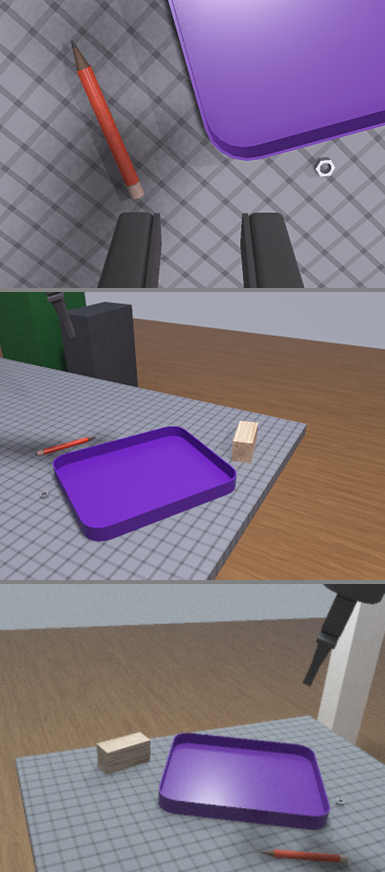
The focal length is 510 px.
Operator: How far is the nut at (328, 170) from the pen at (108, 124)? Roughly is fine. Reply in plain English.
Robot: The distance separating the nut at (328, 170) and the pen at (108, 124) is roughly 168 millimeters.
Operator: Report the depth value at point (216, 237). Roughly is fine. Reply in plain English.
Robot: Relative to the camera, point (216, 237) sits at a depth of 403 millimeters.
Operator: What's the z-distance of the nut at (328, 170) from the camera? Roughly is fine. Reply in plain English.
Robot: The distance from the camera to the nut at (328, 170) is 384 millimeters.
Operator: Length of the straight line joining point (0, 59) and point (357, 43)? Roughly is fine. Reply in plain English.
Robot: A string stretched from point (0, 59) to point (357, 43) would measure 246 millimeters.
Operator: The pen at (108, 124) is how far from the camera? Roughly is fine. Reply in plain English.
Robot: The camera depth at the pen at (108, 124) is 358 millimeters.
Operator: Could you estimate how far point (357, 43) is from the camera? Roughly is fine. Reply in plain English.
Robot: As far as I can tell, point (357, 43) is 353 millimeters from the camera.
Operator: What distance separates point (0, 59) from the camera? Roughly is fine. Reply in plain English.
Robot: The distance from the camera to point (0, 59) is 351 millimeters.
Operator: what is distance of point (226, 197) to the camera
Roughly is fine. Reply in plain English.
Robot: Point (226, 197) has a depth from the camera of 392 millimeters.
